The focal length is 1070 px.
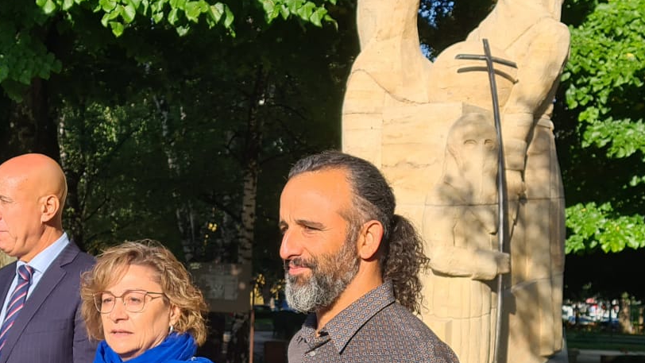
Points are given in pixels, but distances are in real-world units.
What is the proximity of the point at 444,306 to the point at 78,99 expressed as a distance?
6.50 metres

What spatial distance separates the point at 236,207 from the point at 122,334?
60.3 feet

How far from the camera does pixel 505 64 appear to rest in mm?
6777

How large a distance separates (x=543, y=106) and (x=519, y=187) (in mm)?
735

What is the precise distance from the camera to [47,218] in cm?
379

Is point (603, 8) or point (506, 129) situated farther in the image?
point (603, 8)

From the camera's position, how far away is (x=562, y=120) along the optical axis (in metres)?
13.6

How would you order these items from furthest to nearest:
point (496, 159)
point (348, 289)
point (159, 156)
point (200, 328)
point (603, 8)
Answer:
point (159, 156) > point (603, 8) > point (496, 159) > point (200, 328) > point (348, 289)

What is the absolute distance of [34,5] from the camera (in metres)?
8.60

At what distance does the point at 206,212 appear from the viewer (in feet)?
79.1

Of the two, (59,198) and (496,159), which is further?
(496,159)

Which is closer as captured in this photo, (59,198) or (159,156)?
(59,198)

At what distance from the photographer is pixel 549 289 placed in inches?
287

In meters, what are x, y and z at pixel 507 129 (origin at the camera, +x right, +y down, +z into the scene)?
(1.14, -0.32, 6.75)

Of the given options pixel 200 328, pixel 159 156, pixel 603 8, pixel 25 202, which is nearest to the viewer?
pixel 200 328

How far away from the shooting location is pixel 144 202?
22.7m

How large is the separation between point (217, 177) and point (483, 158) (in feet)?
49.5

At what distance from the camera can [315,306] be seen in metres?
2.42

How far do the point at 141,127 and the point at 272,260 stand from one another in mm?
4715

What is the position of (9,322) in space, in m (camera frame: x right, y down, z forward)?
(-1.09, 0.49, 3.66)

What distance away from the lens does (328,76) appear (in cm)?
1262

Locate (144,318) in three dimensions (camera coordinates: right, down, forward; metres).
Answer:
(-0.48, 0.37, 2.87)

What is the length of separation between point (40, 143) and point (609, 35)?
5962 mm
